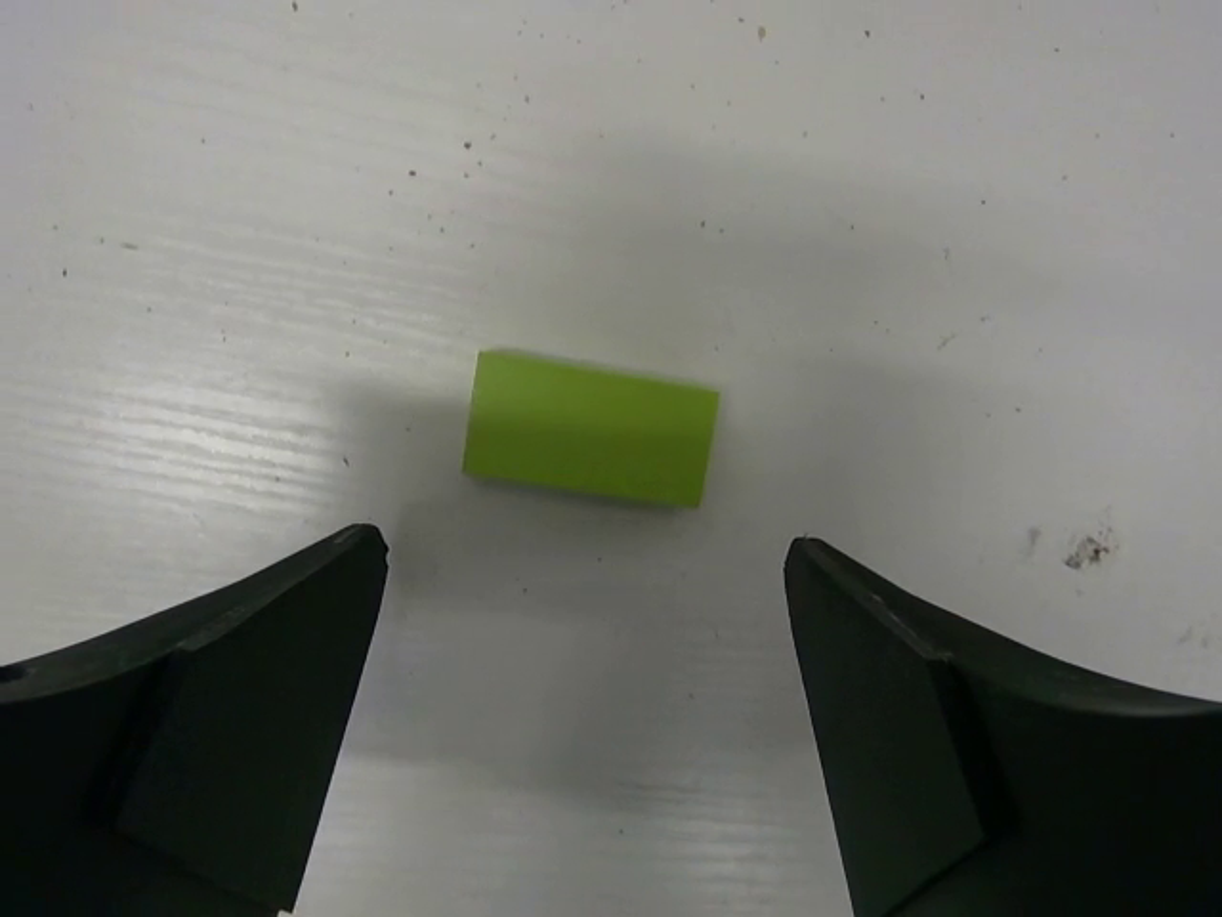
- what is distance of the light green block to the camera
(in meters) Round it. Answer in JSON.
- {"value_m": 0.15}
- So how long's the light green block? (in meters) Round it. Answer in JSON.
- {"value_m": 0.05}
